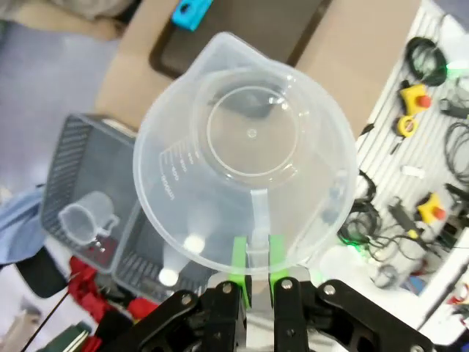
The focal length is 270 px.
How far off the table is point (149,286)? 11.0cm
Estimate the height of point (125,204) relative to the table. 1.7cm
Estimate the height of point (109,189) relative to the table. 1.6cm
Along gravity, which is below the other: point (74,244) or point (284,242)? Point (74,244)
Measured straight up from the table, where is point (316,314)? 51.4cm
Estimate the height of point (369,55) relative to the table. 0.0cm
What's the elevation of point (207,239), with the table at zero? 47.3cm
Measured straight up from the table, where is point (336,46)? 0.0cm
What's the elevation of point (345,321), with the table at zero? 52.3cm
